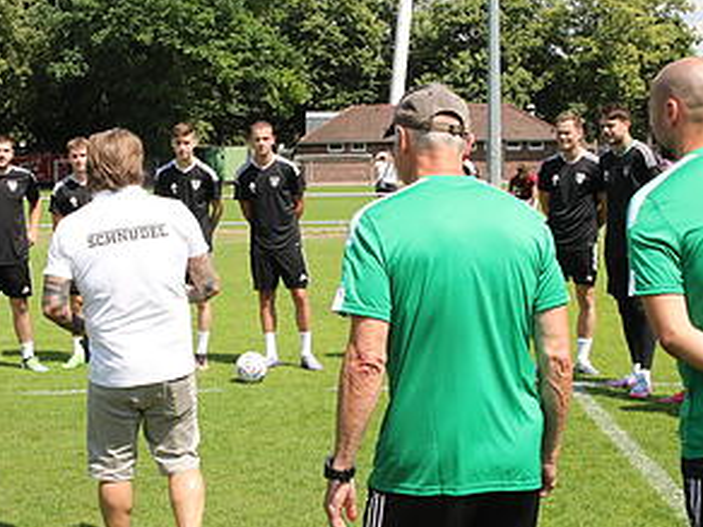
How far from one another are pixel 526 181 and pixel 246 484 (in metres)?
14.6

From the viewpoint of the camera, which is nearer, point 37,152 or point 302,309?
point 302,309

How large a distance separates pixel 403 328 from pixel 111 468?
2.58m

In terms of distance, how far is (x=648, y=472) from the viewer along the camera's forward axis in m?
7.70

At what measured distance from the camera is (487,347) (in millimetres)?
3454

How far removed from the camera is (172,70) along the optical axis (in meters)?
58.0

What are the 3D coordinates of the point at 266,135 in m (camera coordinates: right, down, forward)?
(-0.80, -1.19, 10.91)

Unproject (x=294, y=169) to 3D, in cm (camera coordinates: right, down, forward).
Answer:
(-57, -94, 1169)

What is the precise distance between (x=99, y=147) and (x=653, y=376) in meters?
7.02

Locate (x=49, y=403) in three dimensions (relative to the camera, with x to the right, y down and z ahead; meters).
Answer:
(-2.63, 1.21, 10.15)

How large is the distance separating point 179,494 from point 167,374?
0.62 metres

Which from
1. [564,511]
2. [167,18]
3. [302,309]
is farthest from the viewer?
[167,18]

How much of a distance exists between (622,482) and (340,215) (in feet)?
101

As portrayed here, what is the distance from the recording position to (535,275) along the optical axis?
3.52 m

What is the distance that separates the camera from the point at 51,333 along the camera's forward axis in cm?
1427

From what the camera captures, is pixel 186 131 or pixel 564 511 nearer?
pixel 564 511

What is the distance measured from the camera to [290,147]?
258 feet

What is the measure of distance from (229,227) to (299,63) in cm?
4296

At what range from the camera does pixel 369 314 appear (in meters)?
3.40

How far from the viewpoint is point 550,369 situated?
11.8 ft

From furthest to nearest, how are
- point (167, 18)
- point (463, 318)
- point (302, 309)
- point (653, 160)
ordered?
point (167, 18)
point (302, 309)
point (653, 160)
point (463, 318)

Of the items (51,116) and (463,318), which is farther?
(51,116)

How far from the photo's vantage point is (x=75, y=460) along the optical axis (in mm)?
8234
